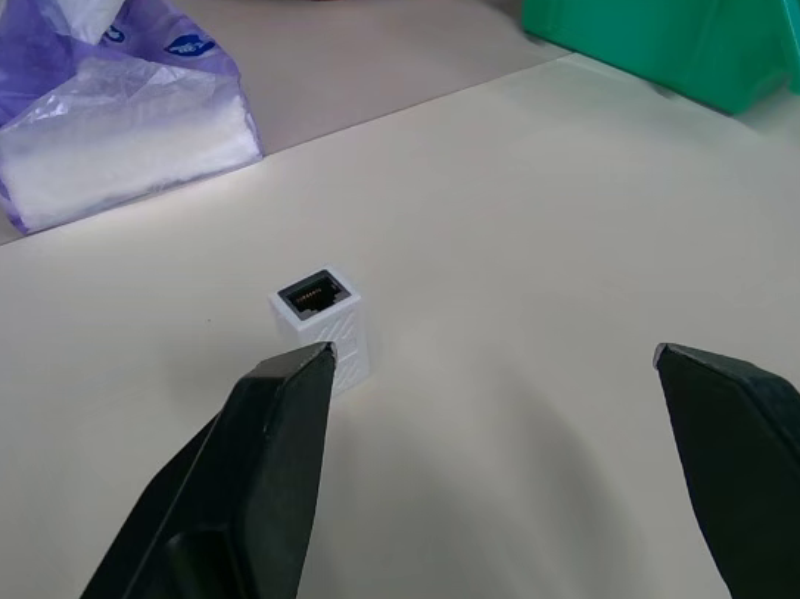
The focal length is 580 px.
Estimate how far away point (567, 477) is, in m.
0.147
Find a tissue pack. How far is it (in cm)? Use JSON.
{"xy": [105, 112], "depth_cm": 19.8}
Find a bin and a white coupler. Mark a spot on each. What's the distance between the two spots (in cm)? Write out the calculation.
Bin: at (688, 39), depth: about 27.2 cm
White coupler: at (324, 321), depth: about 14.8 cm
Difference in the image plane: about 19.9 cm
Depth difference = 27.2 - 14.8 = 12.4 cm
Total distance = sqrt(difference in the image plane^2 + depth difference^2) = sqrt(19.9^2 + 12.4^2) = 23.4 cm
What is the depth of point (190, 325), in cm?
17.6
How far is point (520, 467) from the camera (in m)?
0.149
